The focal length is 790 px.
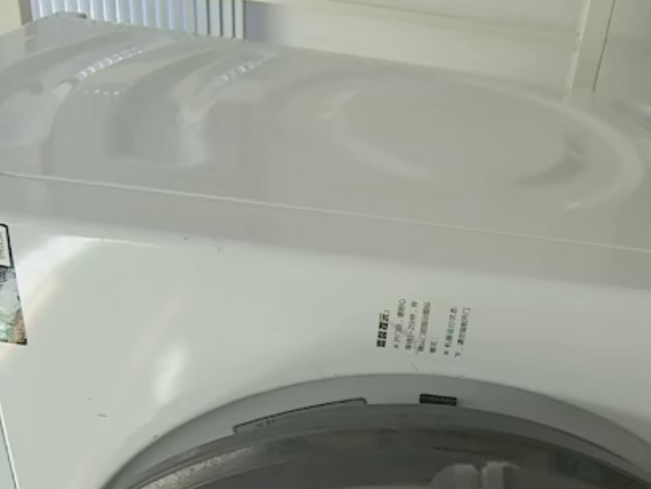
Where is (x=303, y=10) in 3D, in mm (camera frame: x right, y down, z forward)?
(-27, -308, 1118)

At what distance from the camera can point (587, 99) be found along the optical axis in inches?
26.14

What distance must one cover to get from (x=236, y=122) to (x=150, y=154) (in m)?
0.079

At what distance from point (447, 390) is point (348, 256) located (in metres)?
0.080

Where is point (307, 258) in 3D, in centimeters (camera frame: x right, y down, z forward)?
(-0.9, 0.7, 37.2)

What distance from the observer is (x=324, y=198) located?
424mm

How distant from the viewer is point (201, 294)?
0.385m

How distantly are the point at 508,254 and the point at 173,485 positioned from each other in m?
0.198

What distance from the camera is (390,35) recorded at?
1.115 metres

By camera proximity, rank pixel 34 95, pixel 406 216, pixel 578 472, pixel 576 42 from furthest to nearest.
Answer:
pixel 576 42
pixel 34 95
pixel 406 216
pixel 578 472

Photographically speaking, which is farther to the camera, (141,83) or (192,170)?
(141,83)

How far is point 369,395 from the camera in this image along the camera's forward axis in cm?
37.6

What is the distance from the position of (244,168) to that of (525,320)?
18.1 centimetres

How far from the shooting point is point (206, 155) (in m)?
0.470

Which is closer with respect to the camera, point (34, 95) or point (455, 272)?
point (455, 272)

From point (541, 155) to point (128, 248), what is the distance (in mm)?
274

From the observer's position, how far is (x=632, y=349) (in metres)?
0.366

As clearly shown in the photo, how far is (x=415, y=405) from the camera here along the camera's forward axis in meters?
0.364

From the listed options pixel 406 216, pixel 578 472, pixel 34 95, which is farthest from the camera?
pixel 34 95

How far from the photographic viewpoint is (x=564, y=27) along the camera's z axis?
3.552 feet

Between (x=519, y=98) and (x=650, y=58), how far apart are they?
0.535 m

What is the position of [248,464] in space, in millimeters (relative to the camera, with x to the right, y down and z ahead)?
(-38, 104, 369)
